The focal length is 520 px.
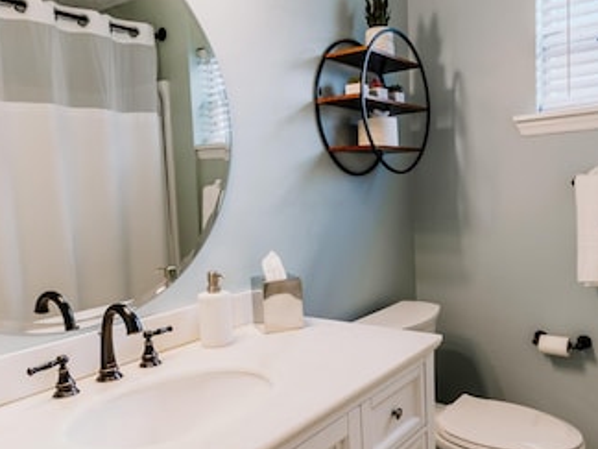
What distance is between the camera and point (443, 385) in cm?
228

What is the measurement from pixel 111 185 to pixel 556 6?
1.74 metres

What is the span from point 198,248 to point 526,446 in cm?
113

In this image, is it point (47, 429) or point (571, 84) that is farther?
point (571, 84)

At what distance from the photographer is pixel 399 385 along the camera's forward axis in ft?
3.86

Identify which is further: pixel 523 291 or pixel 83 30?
pixel 523 291

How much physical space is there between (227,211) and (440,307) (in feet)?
3.72

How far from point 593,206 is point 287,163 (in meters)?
1.09

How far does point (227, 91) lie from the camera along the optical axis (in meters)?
1.52

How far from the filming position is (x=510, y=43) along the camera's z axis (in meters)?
2.02

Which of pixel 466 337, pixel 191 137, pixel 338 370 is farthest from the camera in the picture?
pixel 466 337

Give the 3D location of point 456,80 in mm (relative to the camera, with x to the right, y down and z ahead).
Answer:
(667, -600, 2164)

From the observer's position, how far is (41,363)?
109 cm

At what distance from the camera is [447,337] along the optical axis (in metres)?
2.27

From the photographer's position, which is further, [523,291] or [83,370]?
[523,291]

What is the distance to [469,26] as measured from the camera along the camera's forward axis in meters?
2.12

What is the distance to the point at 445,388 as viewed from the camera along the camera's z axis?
2.27 meters

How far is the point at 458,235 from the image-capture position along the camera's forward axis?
2.21 meters

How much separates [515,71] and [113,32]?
149 cm

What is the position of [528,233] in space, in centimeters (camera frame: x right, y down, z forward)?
(92, 4, 202)

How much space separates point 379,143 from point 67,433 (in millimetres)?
1356

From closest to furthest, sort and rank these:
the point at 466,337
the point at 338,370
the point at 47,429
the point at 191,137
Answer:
the point at 47,429 < the point at 338,370 < the point at 191,137 < the point at 466,337

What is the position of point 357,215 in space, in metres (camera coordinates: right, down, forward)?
(0.23, -0.03, 2.00)
